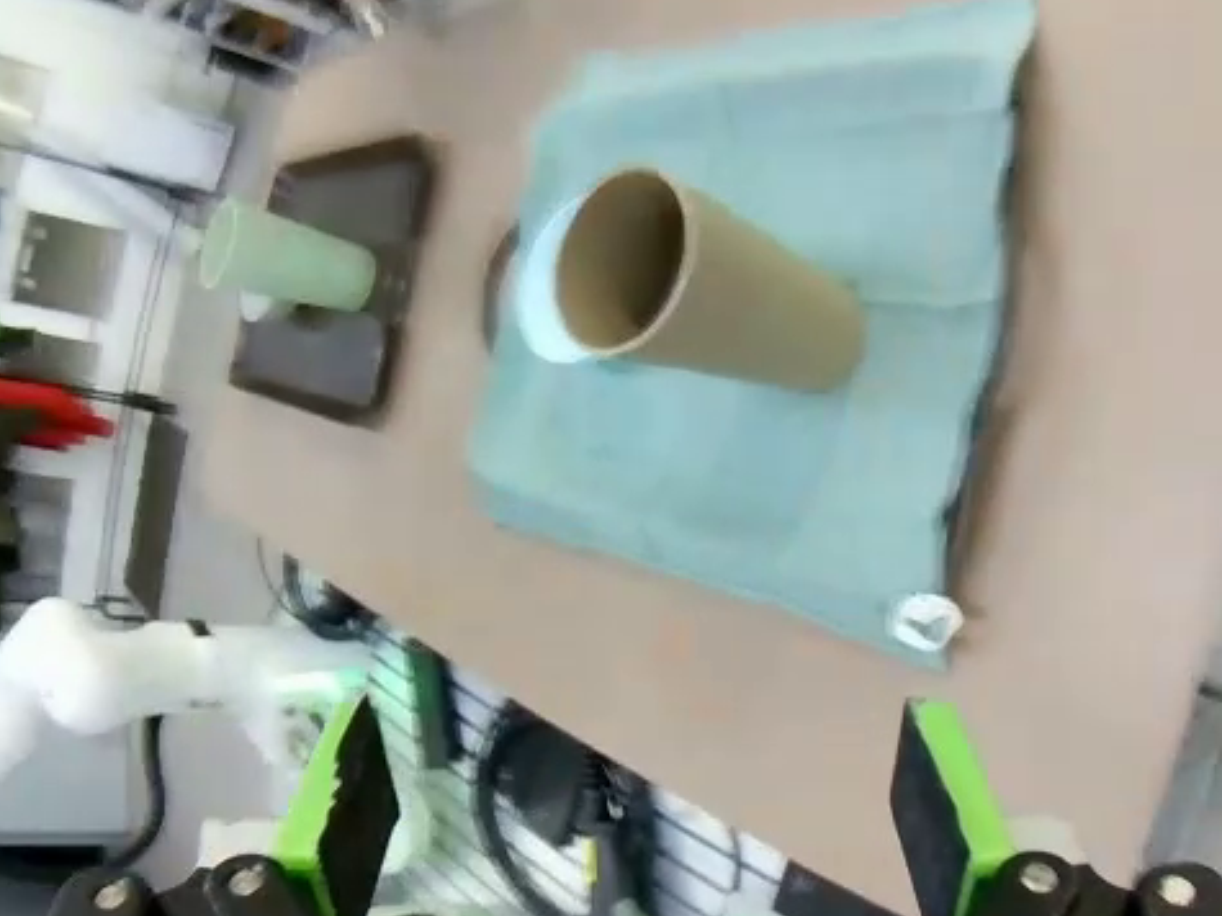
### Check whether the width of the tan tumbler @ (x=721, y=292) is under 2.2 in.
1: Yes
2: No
2: No

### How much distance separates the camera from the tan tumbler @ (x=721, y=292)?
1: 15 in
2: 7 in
1: 15 in

